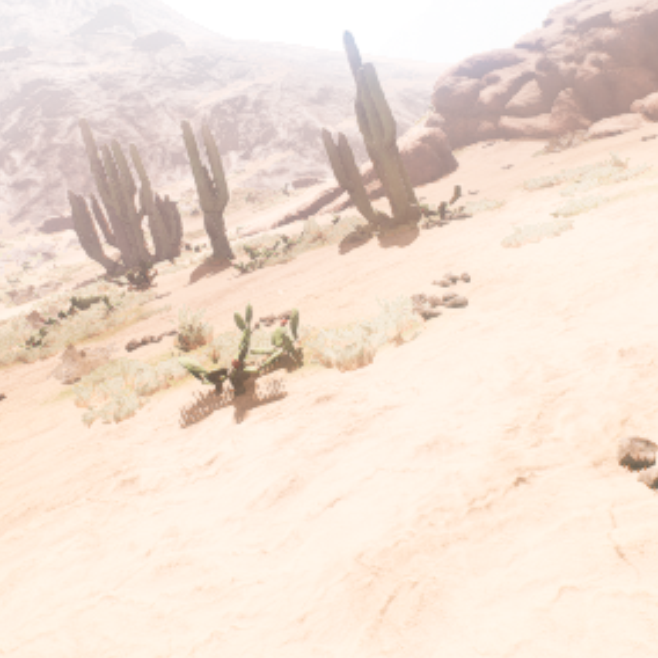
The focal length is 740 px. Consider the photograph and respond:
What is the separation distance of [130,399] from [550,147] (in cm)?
1490

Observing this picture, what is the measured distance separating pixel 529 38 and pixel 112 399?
79.5ft

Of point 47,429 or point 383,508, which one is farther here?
point 47,429

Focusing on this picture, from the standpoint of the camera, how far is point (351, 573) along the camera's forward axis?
3.11m

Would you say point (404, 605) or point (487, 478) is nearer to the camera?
point (404, 605)

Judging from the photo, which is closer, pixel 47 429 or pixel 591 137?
pixel 47 429

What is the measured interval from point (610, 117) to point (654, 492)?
20411mm

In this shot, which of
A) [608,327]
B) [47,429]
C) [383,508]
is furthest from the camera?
[47,429]

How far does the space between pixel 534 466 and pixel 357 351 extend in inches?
96.7

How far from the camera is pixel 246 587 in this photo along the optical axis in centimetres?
323

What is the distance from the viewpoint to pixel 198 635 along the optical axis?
299 centimetres

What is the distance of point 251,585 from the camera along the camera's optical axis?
3251 mm

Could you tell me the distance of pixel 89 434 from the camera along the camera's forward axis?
20.6 feet

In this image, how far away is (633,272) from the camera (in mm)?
6181

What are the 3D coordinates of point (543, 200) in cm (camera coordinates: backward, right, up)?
(-1178, 336, 210)

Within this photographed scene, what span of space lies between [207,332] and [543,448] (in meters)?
5.63

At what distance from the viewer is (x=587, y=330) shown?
5105mm

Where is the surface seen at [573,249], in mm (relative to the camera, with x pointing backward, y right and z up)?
(-7581, 2425, 852)

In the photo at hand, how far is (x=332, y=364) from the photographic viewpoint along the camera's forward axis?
19.9 ft

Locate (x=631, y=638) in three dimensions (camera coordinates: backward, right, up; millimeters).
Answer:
(-2368, 844, -842)

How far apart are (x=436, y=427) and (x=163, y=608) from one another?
1.74 metres

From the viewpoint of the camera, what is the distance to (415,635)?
2691 mm

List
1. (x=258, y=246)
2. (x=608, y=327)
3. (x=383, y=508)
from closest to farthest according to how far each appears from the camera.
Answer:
(x=383, y=508)
(x=608, y=327)
(x=258, y=246)
